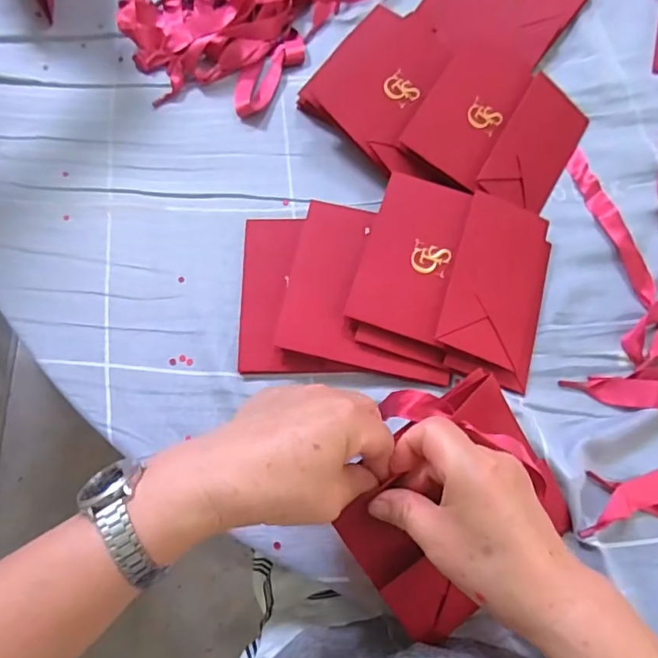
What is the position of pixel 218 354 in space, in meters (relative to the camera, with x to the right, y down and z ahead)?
(-0.090, 0.021, 0.421)

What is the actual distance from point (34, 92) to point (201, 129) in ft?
0.585

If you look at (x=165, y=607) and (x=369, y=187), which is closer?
(x=369, y=187)

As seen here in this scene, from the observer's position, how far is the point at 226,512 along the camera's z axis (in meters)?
0.237

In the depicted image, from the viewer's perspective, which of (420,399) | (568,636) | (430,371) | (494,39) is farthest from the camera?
(494,39)

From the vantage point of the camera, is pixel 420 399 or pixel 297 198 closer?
pixel 420 399

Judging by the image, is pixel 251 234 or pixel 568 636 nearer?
pixel 568 636

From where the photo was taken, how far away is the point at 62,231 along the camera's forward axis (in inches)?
18.36

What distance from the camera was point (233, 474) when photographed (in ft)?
0.789

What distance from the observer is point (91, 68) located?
535 millimetres

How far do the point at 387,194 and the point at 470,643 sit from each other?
33.9cm

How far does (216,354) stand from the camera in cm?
42.1

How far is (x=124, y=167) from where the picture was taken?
0.493m

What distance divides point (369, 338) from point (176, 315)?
0.166 metres

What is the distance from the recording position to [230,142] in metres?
0.501

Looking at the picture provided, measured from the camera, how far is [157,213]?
47.2 centimetres

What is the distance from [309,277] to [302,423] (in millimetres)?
184

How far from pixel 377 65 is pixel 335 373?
0.293 m

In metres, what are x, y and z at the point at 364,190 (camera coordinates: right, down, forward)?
(0.033, -0.127, 0.473)

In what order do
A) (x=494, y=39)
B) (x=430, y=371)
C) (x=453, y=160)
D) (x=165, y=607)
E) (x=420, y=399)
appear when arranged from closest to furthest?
(x=420, y=399), (x=430, y=371), (x=453, y=160), (x=494, y=39), (x=165, y=607)

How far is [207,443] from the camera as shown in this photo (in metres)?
0.245

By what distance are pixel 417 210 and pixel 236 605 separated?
94.4 cm

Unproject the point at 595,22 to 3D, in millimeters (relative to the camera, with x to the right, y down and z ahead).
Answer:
(276, -316, 532)
